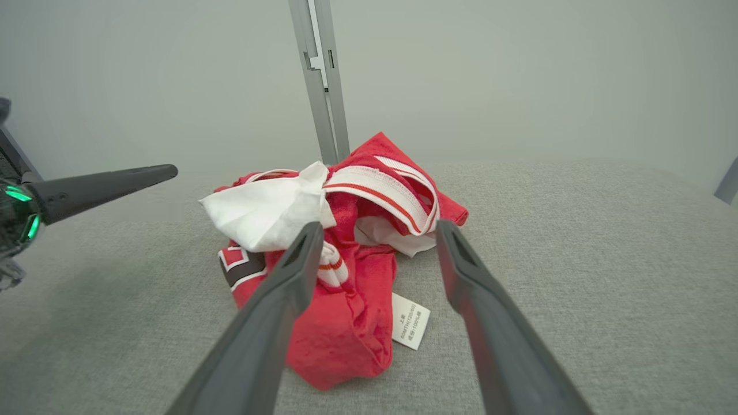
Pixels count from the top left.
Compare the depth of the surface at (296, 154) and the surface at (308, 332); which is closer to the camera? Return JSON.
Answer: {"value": "surface at (308, 332)"}
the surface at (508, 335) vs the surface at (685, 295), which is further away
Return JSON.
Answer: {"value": "surface at (685, 295)"}
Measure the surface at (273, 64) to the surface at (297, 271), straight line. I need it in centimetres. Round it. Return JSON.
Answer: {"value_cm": 67}
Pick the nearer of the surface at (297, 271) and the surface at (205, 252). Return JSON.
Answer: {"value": "surface at (297, 271)"}
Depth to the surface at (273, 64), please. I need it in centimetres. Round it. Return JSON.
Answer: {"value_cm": 63}
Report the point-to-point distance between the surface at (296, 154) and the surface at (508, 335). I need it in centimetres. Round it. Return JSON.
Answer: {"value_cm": 73}
